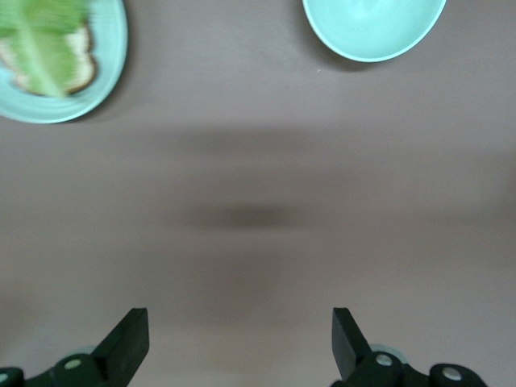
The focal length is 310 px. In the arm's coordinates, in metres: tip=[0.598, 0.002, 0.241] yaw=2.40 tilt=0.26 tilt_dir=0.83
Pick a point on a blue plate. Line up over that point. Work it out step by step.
Blue plate: pixel (364, 30)
Going straight down, the gripper lands at: (251, 181)
Offset right in the picture ≈ 0.122 m
Offset up in the picture ≈ 0.165 m
Picture right, in the arm's axes = (cos(yaw), sin(yaw)) = (cos(2.40), sin(2.40)) = (-0.737, 0.675)
Picture up, in the arm's axes = (-sin(yaw), cos(yaw)) = (-0.675, -0.737)
Move = offset right × picture right + offset up × picture up = 0.122 × (-0.737, 0.675) + 0.165 × (-0.675, -0.737) = (-0.201, -0.039) m
New position = tip + move = (0.598, 0.002) + (-0.201, -0.039) = (0.397, -0.037) m
Length of the move = √((-0.201)² + (-0.039)²) = 0.205 m
Lined up already (within 0.02 m)? 0.205 ≥ 0.02, so no
